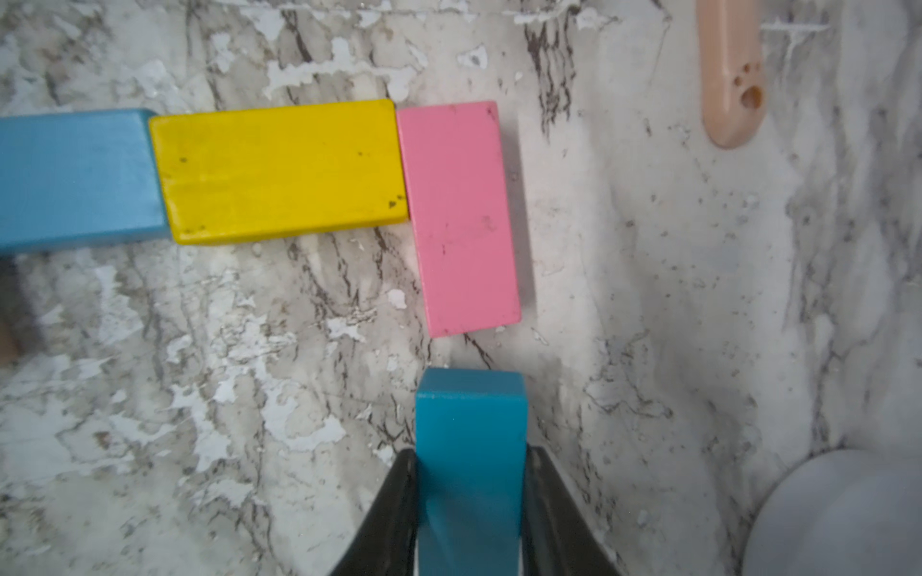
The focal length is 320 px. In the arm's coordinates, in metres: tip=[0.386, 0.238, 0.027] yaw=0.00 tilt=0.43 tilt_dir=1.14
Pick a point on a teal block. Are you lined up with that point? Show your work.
Teal block: at (471, 418)
Where the gripper would land: (465, 470)
Error right in the image ≈ 0.000 m
Error up in the image ≈ 0.020 m
Image right, in the arm's axes = (cos(yaw), sin(yaw)) = (cos(0.00), sin(0.00)) = (1.000, 0.000)
Image up, in the arm's axes = (-sin(yaw), cos(yaw)) = (0.000, 1.000)
Move = error right × image right + error up × image up = 0.000 × (1.000, 0.000) + 0.020 × (0.000, 1.000) = (0.000, 0.020) m
Target = tip + move = (0.386, 0.238) + (0.000, 0.020) = (0.386, 0.258) m
Length of the move = √(0.000² + 0.020²) = 0.02000 m
Lined up (within 0.02 m)? 0.02000 ≥ 0.02, so no
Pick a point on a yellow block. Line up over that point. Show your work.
Yellow block: at (279, 170)
Where the gripper would land: (465, 470)
Error right in the image ≈ -0.049 m
Error up in the image ≈ 0.079 m
Image right, in the arm's axes = (cos(yaw), sin(yaw)) = (cos(0.00), sin(0.00)) = (1.000, 0.000)
Image up, in the arm's axes = (-sin(yaw), cos(yaw)) = (0.000, 1.000)
Move = error right × image right + error up × image up = -0.049 × (1.000, 0.000) + 0.079 × (0.000, 1.000) = (-0.049, 0.079) m
Target = tip + move = (0.386, 0.238) + (-0.049, 0.079) = (0.337, 0.317) m
Length of the move = √((-0.049)² + 0.079²) = 0.093 m
Lined up to begin with (within 0.02 m)? 0.093 ≥ 0.02, so no
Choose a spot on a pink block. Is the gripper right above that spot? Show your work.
Pink block: at (459, 213)
Where the gripper would land: (465, 470)
Error right in the image ≈ -0.002 m
Error up in the image ≈ 0.070 m
Image right, in the arm's axes = (cos(yaw), sin(yaw)) = (cos(0.00), sin(0.00)) = (1.000, 0.000)
Image up, in the arm's axes = (-sin(yaw), cos(yaw)) = (0.000, 1.000)
Move = error right × image right + error up × image up = -0.002 × (1.000, 0.000) + 0.070 × (0.000, 1.000) = (-0.002, 0.070) m
Target = tip + move = (0.386, 0.238) + (-0.002, 0.070) = (0.384, 0.308) m
Length of the move = √((-0.002)² + 0.070²) = 0.070 m
Lined up (within 0.02 m)? 0.070 ≥ 0.02, so no
